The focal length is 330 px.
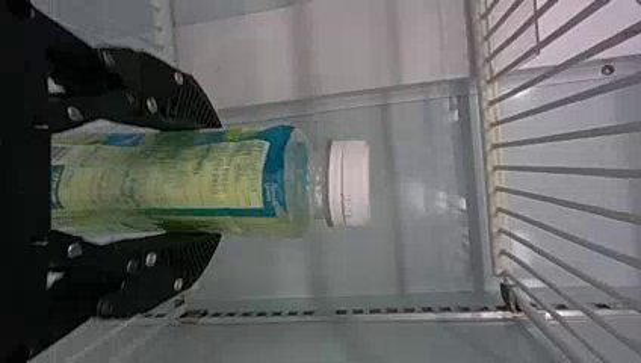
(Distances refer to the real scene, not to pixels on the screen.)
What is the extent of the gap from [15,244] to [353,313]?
9.14 inches

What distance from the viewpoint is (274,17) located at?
29.6 cm

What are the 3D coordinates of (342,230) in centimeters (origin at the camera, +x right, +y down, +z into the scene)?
(1.6, 5.0, 32.3)

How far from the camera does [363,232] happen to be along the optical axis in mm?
319

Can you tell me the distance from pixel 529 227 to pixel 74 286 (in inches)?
12.66

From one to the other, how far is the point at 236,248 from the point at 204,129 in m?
0.20

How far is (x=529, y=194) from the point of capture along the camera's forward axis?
205 mm

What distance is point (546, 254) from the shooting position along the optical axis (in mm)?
191

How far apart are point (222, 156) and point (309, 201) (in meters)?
0.04

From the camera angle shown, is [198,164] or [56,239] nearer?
[56,239]

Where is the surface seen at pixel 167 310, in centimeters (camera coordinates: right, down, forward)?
(-14.5, 12.0, 29.9)

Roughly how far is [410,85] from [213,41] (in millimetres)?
186

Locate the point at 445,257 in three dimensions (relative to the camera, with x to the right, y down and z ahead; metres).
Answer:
(0.113, 0.073, 0.308)

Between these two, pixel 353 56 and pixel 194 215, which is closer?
pixel 194 215

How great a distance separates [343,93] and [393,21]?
0.07m

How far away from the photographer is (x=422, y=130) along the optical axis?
302 mm

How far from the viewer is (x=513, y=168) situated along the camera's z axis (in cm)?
22.9

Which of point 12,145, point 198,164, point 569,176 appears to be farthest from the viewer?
point 569,176

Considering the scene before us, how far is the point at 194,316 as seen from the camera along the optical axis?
291 mm

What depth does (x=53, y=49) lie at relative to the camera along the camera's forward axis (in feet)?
0.32

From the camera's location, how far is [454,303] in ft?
0.90

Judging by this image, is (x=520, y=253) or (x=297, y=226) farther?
(x=520, y=253)

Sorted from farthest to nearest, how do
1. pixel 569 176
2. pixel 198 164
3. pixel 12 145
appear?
1. pixel 569 176
2. pixel 198 164
3. pixel 12 145
